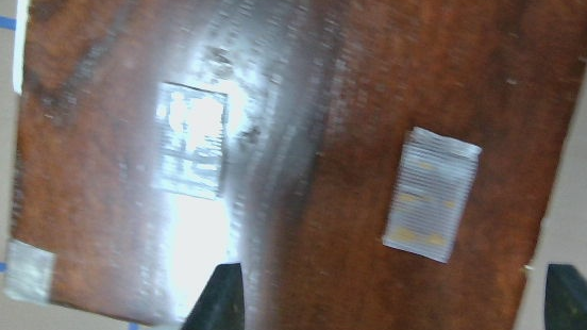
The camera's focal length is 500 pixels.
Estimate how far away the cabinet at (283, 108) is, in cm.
23.3
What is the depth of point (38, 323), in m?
0.458
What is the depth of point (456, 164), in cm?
23.4
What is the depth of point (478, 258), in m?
0.242
